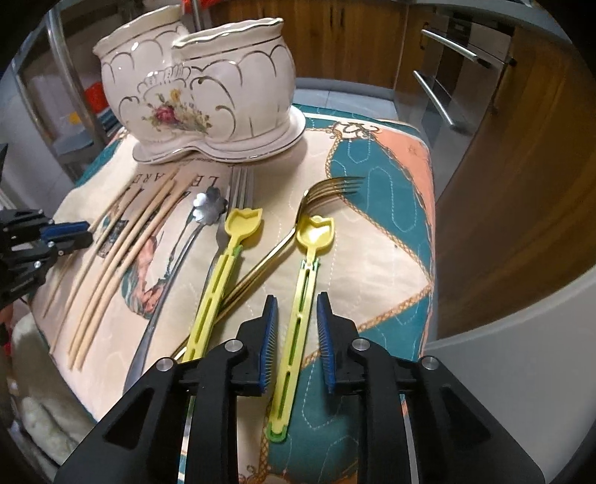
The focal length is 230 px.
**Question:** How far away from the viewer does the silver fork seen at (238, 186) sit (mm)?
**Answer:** 175 millimetres

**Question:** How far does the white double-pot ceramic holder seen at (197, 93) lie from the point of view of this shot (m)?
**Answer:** 0.114 metres

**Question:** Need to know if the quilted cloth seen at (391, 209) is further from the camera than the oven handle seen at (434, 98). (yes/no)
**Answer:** No

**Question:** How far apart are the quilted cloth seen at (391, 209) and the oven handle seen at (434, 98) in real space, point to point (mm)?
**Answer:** 668 millimetres

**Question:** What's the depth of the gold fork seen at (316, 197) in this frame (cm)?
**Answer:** 15.6 centimetres

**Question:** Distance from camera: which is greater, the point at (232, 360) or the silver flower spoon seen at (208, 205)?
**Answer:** The silver flower spoon seen at (208, 205)

